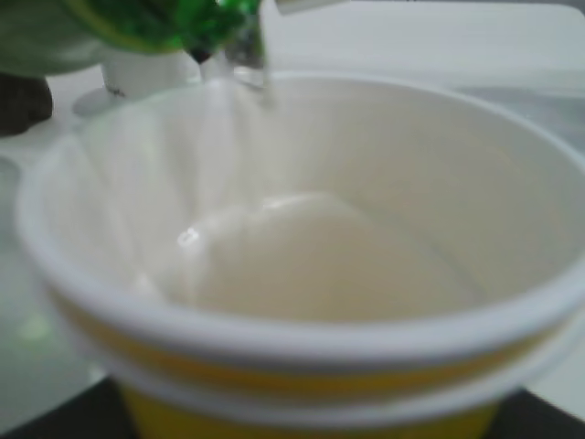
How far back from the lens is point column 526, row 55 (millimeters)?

Estimated at 412 mm.

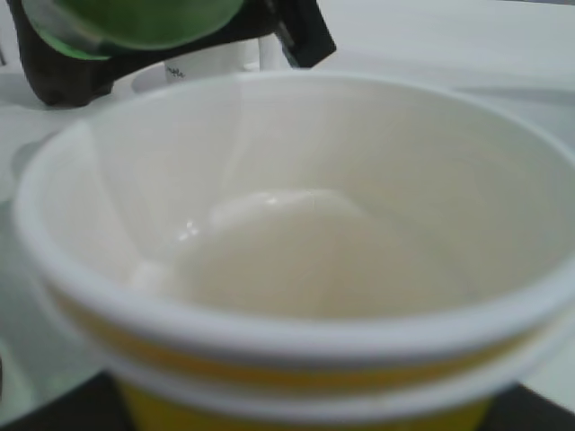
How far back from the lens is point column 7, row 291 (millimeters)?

Estimated at 185 mm.

